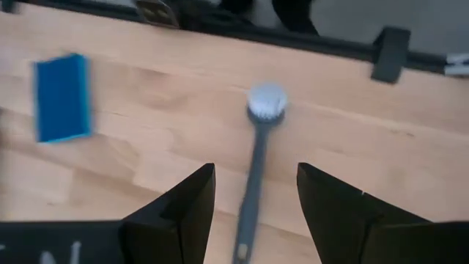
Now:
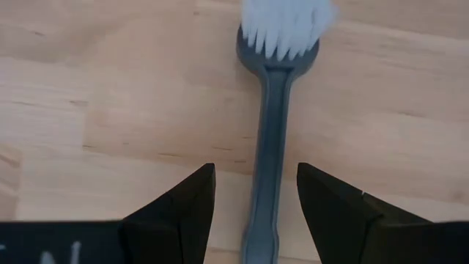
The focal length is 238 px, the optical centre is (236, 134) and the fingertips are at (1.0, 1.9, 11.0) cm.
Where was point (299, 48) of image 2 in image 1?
[271, 113]
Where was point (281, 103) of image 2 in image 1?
[263, 138]
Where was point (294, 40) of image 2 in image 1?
[268, 109]
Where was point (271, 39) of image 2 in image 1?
[258, 108]
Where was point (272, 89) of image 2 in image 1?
[260, 131]
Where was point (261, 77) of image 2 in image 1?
[256, 125]
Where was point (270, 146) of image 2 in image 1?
[260, 157]
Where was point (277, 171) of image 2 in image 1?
[262, 171]
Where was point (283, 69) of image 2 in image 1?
[266, 122]
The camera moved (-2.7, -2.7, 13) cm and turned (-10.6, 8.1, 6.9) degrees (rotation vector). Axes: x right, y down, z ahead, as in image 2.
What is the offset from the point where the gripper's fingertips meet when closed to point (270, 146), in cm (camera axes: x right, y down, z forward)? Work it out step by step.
Same point in image 1: (260, 157)
Lens distortion: small
With the camera's turn undone = (260, 157) rotated by (10.6, -8.1, -6.9) degrees = (226, 112)
Shift in x = 226 - 270 = -44 px
Pixels from centre = 226 - 236 = -10 px
Depth = (focal length * move right - pixels from centre * move ahead) / shift = (238 * (-2.7) - (-10) * 13) / (-44) = (-642.6 - (-130)) / (-44) = -512.6 / (-44) = 11.7 cm
Right of the camera = (x - centre x) * depth / focal length = (270 - 236) * 11.7 / 238 = 1.7 cm
Down from the camera = (y - centre y) * depth / focal length = (146 - 134) * 11.7 / 238 = 0.6 cm
Offset = (right, down, depth) - fingertips = (1.7, 0.6, 11.7) - (1.0, 1.9, 11.0) = (0.7, -1.3, 0.7) cm
Between the fingers? maybe
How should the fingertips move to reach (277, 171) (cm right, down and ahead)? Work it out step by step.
Same point in image 1: (262, 171)
Lens distortion: small
With the camera's turn undone = (262, 171) rotated by (10.6, -8.1, -6.9) degrees = (230, 125)
Shift in x = 230 - 277 = -47 px
Pixels from centre = 230 - 236 = -6 px
Depth = (focal length * move right - pixels from centre * move ahead) / shift = (238 * (-2.7) - (-6) * 13) / (-47) = (-642.6 - (-78)) / (-47) = -564.6 / (-47) = 12.0 cm
Right of the camera = (x - centre x) * depth / focal length = (277 - 236) * 12.0 / 238 = 2.1 cm
Down from the camera = (y - centre y) * depth / focal length = (171 - 134) * 12.0 / 238 = 1.9 cm
Offset = (right, down, depth) - fingertips = (2.1, 1.9, 12.0) - (1.0, 1.9, 11.0) = (1.1, 0.0, 1.0) cm
Between the fingers? maybe
